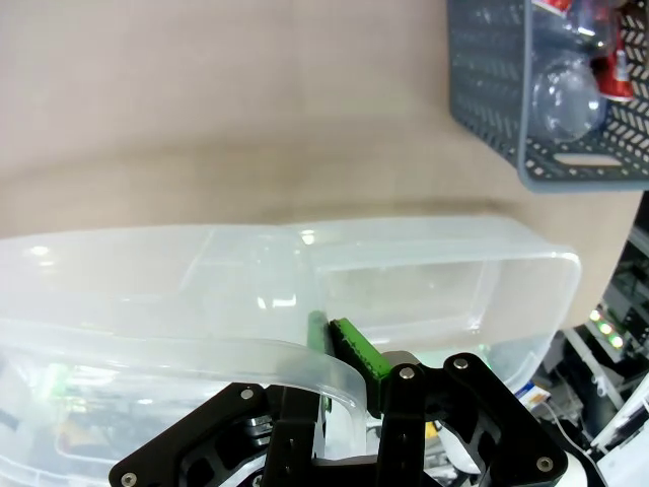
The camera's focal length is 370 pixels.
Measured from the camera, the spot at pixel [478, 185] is 0.334 m away.
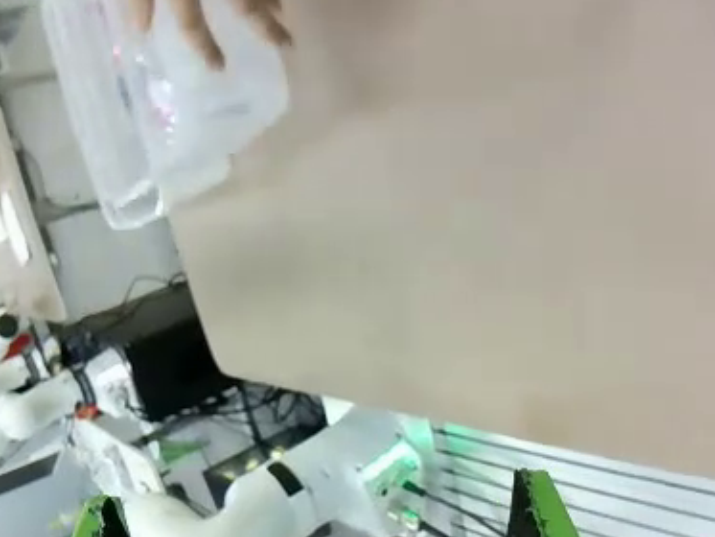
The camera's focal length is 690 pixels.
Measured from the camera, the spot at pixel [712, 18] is 0.338 m away.
